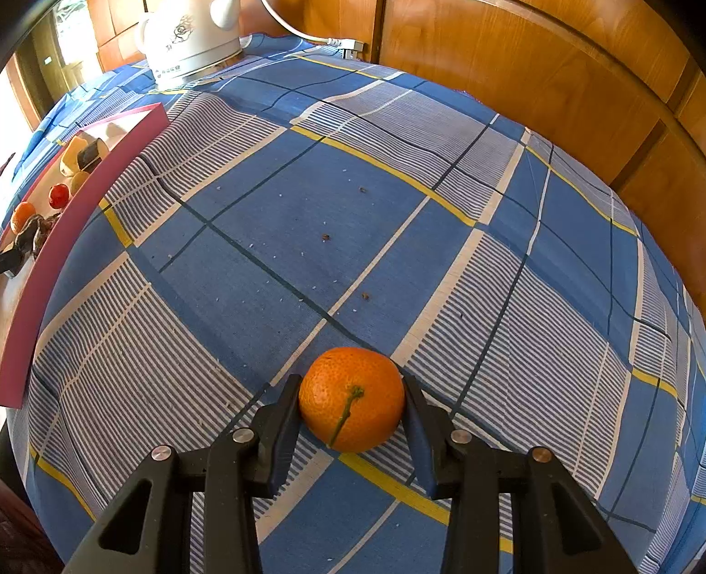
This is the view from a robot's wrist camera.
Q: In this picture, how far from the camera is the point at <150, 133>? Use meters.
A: Roughly 0.182 m from the viewpoint.
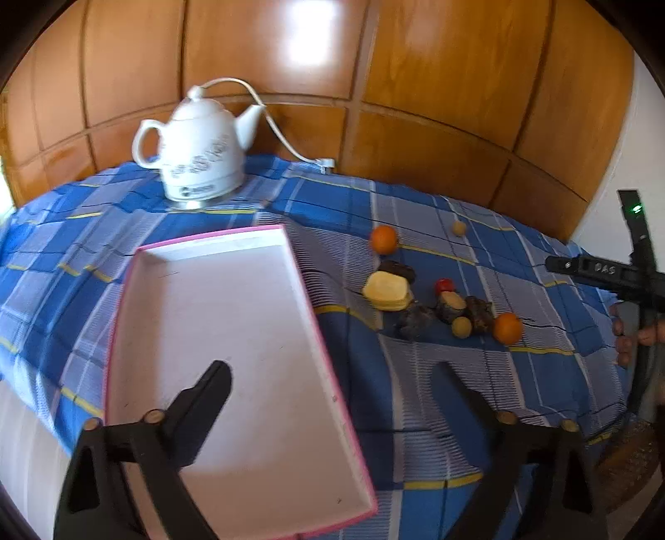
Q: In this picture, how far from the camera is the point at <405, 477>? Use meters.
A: Roughly 0.143 m from the viewpoint.
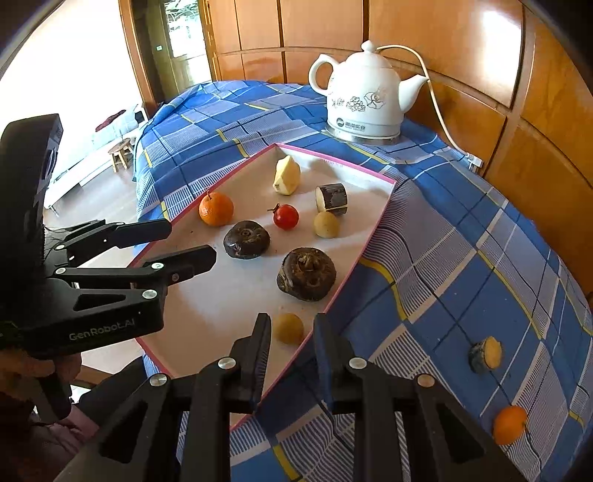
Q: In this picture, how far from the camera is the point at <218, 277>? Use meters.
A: Roughly 0.215 m from the viewpoint.
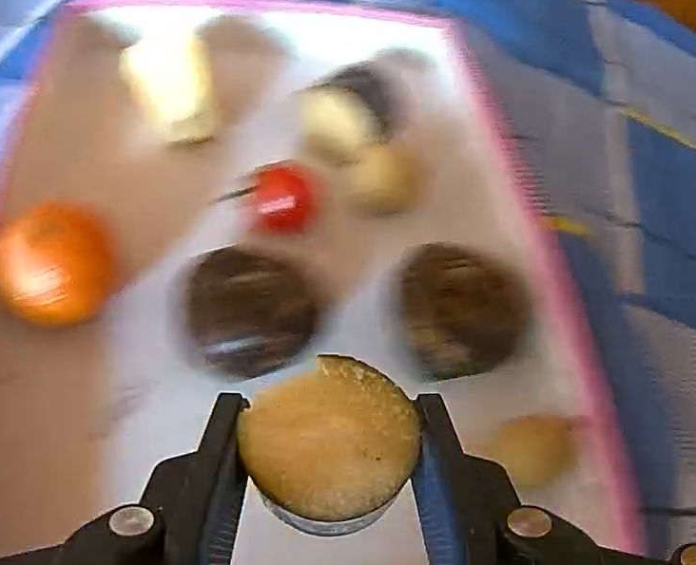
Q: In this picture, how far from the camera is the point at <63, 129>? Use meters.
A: Roughly 0.216 m from the viewpoint.
